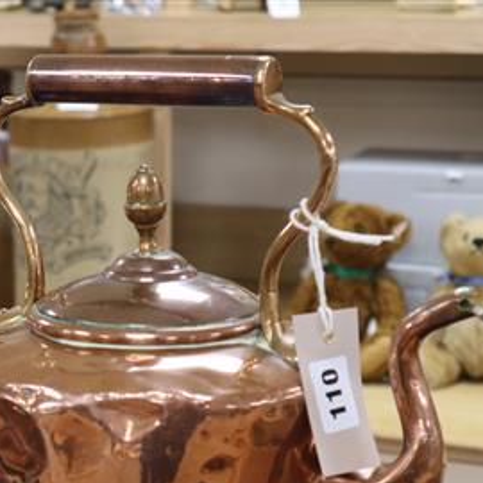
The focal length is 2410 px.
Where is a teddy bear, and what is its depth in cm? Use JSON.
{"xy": [360, 278], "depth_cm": 212.4}
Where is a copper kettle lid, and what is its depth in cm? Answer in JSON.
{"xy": [145, 292], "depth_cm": 119.5}
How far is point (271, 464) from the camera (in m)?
1.16
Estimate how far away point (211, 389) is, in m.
1.15
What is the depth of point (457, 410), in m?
2.06
